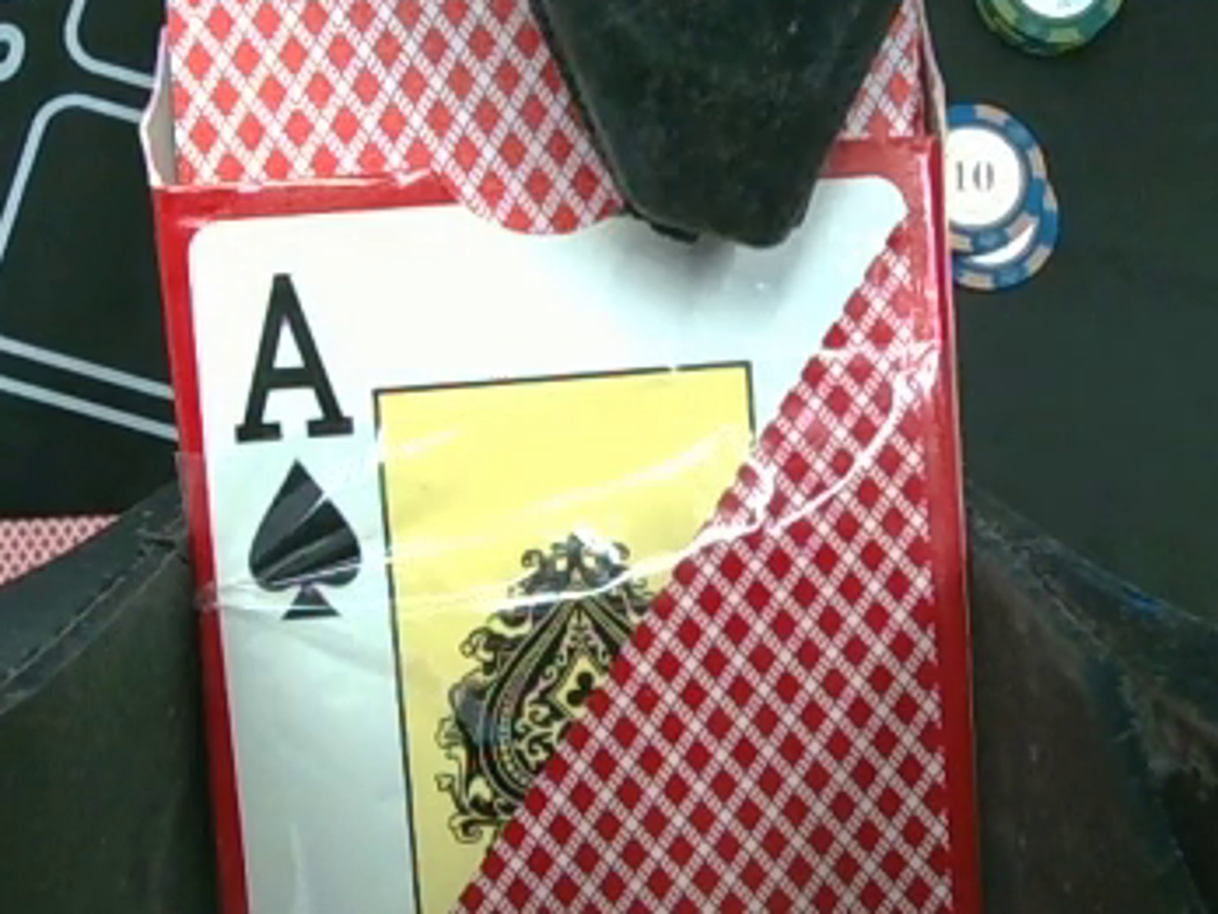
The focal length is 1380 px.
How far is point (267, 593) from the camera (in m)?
0.110
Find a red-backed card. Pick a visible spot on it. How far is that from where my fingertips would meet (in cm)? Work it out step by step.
Where the fingertips would meet: at (594, 490), depth ≈ 14.9 cm
Red-backed card: at (579, 513), depth ≈ 11.2 cm
Forward = object depth - fingertip depth = 11.2 - 14.9 = -3.7 cm
Right of the fingertips ≈ -0.1 cm
Down from the fingertips ≈ -0.3 cm
Total distance = √(forward² + right² + down²) = √((-3.7)² + (-0.1)² + (-0.3)²) = 3.7 cm
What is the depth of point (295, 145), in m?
0.113
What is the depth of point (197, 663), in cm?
10.8
